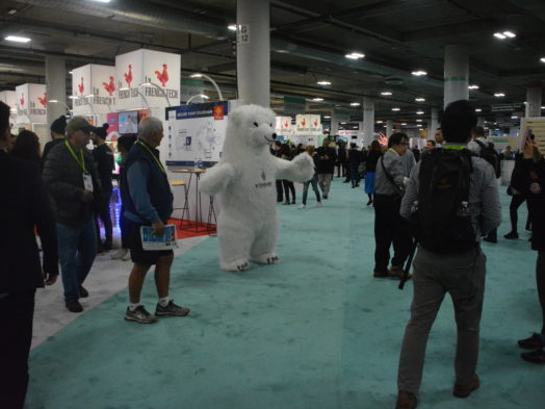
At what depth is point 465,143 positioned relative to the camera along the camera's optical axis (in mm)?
2361

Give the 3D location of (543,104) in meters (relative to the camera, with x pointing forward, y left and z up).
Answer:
(30.11, -17.46, 6.44)

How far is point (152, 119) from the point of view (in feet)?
11.7

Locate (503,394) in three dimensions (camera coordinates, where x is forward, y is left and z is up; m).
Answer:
(2.60, -1.29, -1.06)

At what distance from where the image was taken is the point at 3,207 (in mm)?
1923

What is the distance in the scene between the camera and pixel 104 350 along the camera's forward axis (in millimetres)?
3178

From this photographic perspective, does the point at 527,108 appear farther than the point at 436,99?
No

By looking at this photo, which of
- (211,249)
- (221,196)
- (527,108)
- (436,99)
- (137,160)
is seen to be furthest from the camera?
(436,99)

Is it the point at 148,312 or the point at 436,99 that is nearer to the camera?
the point at 148,312

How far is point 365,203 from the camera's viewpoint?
11.5 meters

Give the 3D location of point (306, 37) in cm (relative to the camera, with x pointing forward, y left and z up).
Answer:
(1342, -98, 484)

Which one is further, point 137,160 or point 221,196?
point 221,196

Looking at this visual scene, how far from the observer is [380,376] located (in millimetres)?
2822

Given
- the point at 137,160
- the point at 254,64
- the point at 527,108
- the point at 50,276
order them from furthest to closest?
the point at 527,108, the point at 254,64, the point at 137,160, the point at 50,276

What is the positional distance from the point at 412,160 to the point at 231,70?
12.8m

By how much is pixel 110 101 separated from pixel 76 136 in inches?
347

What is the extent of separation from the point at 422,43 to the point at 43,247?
13.4 m

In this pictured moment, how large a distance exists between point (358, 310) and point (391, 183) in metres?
1.45

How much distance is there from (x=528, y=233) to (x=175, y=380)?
6.66 m

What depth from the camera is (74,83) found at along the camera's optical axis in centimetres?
1230

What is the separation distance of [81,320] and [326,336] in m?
1.99

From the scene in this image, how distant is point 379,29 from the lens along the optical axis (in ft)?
40.3

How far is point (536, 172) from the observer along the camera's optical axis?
3086 mm
